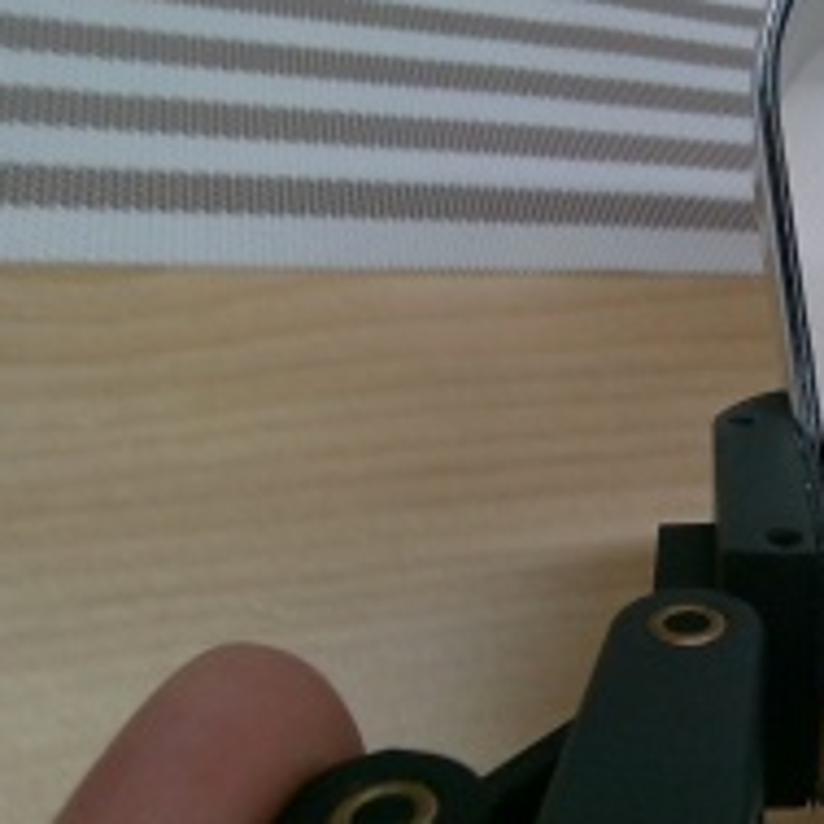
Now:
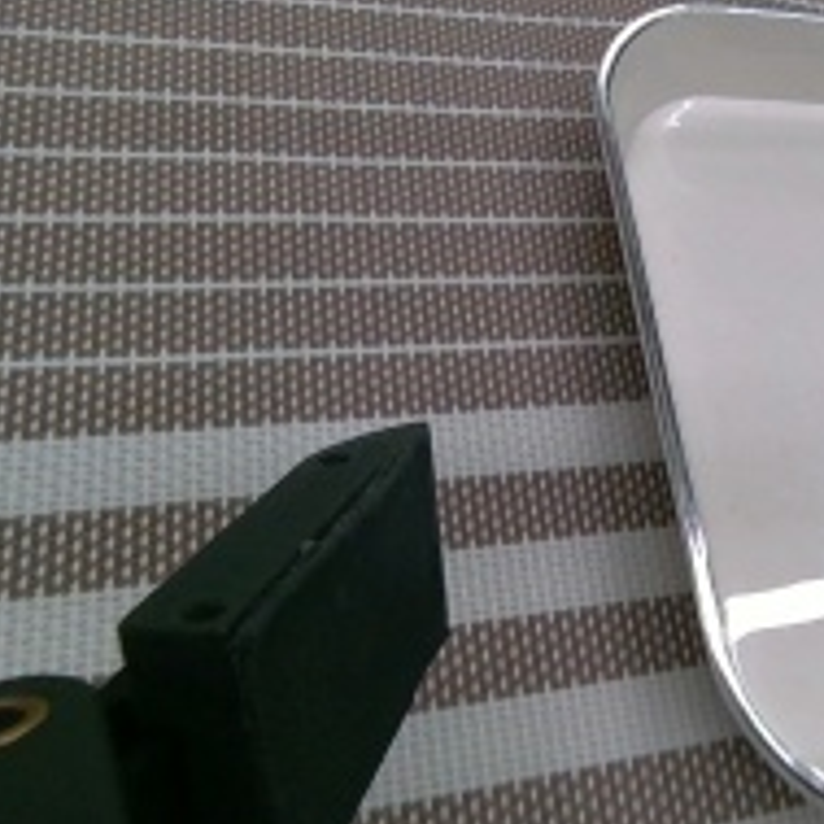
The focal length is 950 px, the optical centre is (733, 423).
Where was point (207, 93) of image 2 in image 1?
out of view
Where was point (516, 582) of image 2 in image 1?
out of view
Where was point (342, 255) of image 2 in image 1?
out of view
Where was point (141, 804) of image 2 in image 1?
on the gripper
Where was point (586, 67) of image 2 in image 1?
out of view
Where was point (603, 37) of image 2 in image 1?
out of view
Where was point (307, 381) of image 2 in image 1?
out of view
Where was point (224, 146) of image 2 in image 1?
out of view
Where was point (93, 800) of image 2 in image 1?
on the gripper
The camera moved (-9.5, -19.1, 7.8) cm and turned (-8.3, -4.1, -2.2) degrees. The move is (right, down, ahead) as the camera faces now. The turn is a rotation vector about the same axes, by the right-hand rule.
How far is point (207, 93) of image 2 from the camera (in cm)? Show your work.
In image 1: out of view, so can't triangulate
Depth ≈ 16.3 cm
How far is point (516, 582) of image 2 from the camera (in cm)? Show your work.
In image 1: out of view, so can't triangulate
Depth ≈ 14.2 cm
